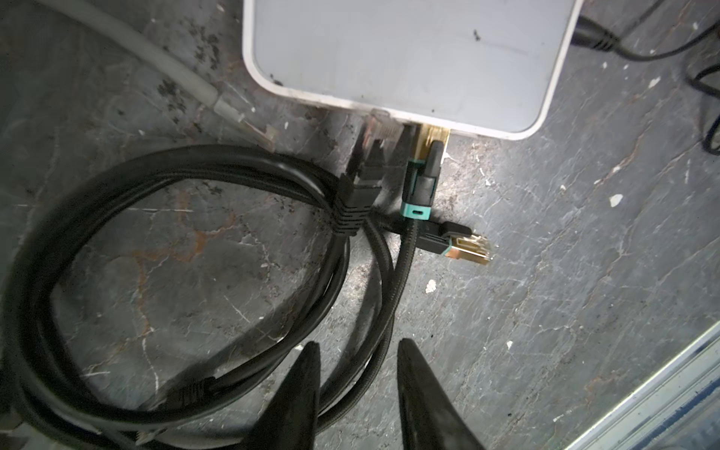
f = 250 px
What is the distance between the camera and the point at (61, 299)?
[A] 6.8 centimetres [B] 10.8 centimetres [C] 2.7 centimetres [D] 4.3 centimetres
[B]
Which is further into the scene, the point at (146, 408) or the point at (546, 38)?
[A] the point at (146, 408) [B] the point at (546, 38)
[A]
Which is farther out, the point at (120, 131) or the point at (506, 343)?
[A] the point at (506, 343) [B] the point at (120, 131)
[A]
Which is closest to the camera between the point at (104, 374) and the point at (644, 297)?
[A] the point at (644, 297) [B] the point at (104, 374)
[B]
